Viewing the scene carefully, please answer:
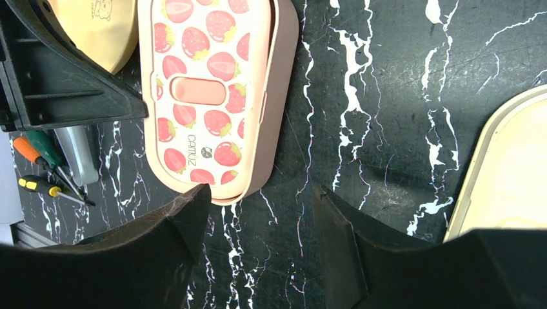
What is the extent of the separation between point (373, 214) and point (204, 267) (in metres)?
0.22

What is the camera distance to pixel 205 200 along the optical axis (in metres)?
0.14

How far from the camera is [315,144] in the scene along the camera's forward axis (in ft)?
0.79

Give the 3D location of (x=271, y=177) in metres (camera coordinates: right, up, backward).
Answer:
(-0.003, -0.019, -0.269)

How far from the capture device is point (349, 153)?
8.95 inches

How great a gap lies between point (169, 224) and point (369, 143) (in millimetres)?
170

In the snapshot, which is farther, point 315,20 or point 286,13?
point 315,20

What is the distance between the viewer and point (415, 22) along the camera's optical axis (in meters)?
0.19

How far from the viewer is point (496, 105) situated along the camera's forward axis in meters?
0.17

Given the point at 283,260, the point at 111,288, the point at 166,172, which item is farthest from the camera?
the point at 283,260

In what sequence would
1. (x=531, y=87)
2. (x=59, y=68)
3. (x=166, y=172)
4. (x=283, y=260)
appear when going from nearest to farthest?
(x=531, y=87) < (x=59, y=68) < (x=166, y=172) < (x=283, y=260)

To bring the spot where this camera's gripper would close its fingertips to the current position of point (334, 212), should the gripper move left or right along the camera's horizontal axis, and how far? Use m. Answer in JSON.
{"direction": "right", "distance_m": 0.029}

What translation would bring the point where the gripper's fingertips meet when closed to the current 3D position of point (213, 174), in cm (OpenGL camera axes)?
(-4.5, 0.2, -9.4)

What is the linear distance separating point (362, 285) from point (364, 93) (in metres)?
0.17

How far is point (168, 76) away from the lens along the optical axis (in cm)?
22.2

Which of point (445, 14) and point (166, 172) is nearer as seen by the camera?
point (445, 14)

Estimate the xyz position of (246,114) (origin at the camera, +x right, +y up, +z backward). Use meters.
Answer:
(-0.021, 0.034, -0.219)

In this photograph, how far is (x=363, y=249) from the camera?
0.07 metres

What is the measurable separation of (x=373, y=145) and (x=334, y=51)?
8.0 centimetres

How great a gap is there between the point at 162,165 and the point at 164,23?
4.62 inches

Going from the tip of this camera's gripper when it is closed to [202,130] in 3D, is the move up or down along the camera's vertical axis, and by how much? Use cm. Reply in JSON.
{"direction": "up", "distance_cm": 4.0}

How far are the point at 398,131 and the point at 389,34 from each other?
0.229 feet

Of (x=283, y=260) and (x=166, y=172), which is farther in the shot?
(x=283, y=260)

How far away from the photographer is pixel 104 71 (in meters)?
0.22

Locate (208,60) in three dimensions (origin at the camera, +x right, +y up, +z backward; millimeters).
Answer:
(-50, 74, -214)

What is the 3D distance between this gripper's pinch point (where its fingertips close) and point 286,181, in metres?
0.11

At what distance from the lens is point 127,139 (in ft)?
1.22
